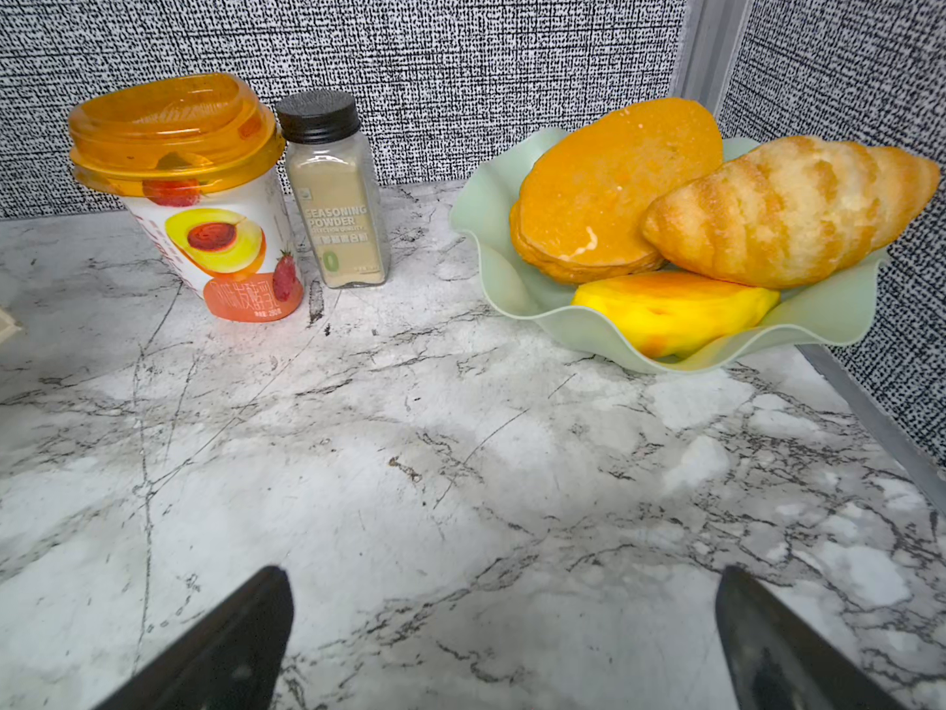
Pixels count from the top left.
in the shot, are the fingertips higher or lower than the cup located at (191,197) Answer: lower
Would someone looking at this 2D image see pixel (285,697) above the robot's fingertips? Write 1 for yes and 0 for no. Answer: 0
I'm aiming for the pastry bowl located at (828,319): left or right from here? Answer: right
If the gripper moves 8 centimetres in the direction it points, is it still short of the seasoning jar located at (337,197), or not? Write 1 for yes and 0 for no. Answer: 1
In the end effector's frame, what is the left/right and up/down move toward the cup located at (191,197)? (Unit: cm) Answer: left: 16 centimetres, up: 5 centimetres
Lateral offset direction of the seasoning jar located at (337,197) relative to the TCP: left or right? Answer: left
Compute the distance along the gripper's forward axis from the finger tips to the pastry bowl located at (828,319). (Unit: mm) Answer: about 123 millimetres
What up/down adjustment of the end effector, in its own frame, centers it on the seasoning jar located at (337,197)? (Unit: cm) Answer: up: 4 centimetres
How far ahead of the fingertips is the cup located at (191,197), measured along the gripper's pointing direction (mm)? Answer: about 160 millimetres
